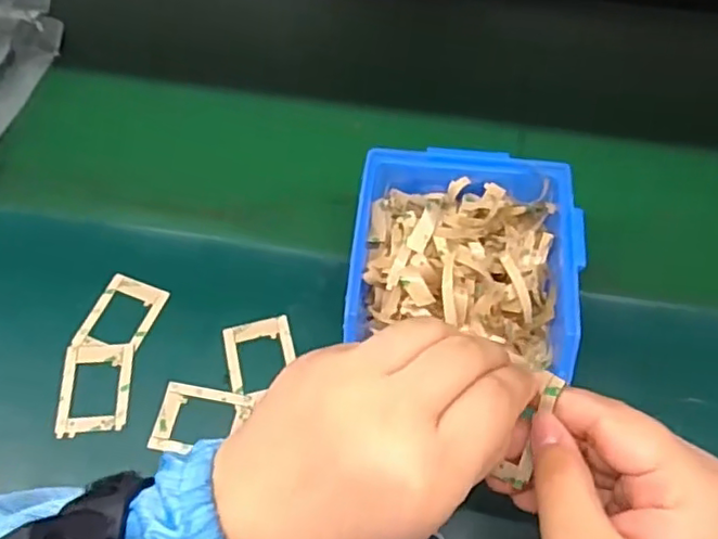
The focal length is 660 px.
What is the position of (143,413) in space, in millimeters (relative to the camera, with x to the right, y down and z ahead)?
(-125, 84, 383)

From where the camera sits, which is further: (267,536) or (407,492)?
(267,536)

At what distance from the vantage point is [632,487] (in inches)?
9.20

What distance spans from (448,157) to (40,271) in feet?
0.883

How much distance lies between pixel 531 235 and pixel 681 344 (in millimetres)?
122

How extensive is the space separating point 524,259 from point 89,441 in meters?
0.271

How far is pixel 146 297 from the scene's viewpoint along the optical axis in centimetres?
41.8

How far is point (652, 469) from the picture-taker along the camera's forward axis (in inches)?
9.02

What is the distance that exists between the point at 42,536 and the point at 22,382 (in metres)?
0.226

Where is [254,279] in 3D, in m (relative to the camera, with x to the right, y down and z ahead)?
(-0.066, 0.006, 0.414)

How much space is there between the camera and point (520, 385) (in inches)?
9.34

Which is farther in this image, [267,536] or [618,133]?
[618,133]

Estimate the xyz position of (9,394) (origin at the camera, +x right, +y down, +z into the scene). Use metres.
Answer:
(-0.207, 0.074, 0.394)

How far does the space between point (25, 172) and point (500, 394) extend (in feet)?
1.403

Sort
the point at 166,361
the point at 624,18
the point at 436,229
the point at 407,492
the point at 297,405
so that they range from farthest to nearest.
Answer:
the point at 624,18 > the point at 166,361 > the point at 436,229 > the point at 297,405 > the point at 407,492

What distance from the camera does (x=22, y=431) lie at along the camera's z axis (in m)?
0.383

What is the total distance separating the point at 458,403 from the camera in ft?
0.721

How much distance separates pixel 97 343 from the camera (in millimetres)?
405

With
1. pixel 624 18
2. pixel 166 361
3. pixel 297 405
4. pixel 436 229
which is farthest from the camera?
pixel 624 18

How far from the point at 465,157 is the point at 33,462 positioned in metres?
0.305

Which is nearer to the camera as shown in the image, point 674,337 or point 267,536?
point 267,536

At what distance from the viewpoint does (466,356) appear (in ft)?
0.767

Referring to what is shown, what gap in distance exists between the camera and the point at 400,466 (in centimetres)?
20.3
